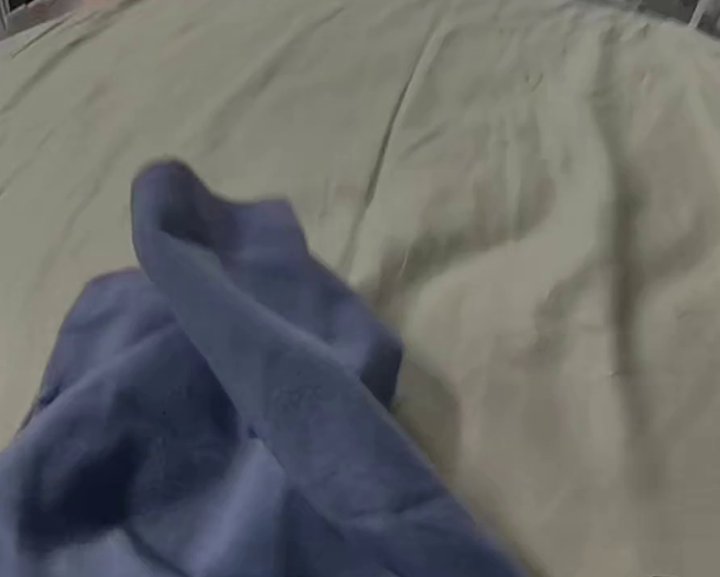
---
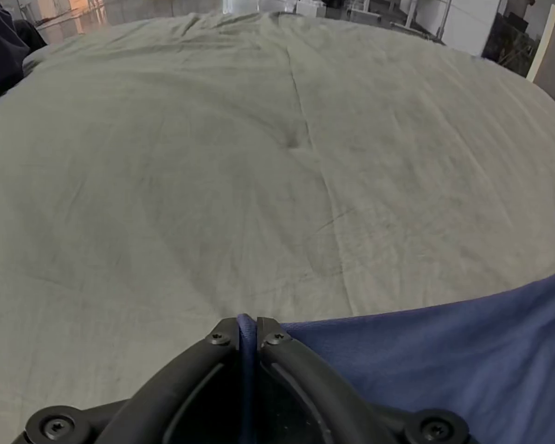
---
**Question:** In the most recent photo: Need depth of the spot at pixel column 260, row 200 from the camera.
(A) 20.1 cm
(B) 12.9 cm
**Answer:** (A) 20.1 cm

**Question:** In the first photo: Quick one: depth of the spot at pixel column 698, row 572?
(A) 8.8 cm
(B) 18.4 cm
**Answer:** (A) 8.8 cm

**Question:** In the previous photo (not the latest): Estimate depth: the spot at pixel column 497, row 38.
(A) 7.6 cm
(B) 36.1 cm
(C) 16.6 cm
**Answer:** (B) 36.1 cm

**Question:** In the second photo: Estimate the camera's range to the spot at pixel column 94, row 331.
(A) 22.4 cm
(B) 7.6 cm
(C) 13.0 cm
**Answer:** (C) 13.0 cm

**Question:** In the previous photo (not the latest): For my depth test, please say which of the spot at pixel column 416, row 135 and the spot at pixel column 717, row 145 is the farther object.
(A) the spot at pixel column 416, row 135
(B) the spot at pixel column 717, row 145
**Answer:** (B) the spot at pixel column 717, row 145

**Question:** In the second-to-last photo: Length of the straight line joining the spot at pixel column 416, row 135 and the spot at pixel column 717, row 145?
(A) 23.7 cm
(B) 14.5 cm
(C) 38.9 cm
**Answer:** (A) 23.7 cm

